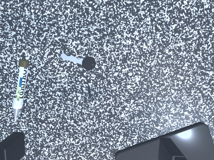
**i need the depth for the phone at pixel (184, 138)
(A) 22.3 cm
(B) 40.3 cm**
A

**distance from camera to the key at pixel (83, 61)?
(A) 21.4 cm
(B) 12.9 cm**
A

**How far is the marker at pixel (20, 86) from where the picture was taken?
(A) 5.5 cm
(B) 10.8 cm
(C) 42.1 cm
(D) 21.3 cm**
D

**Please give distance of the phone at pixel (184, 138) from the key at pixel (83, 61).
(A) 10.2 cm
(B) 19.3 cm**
B

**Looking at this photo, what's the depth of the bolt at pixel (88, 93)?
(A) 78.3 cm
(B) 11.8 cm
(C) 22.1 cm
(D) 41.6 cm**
C

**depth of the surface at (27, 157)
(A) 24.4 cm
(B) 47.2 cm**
A

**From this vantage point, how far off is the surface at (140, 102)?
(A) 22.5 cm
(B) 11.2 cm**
A

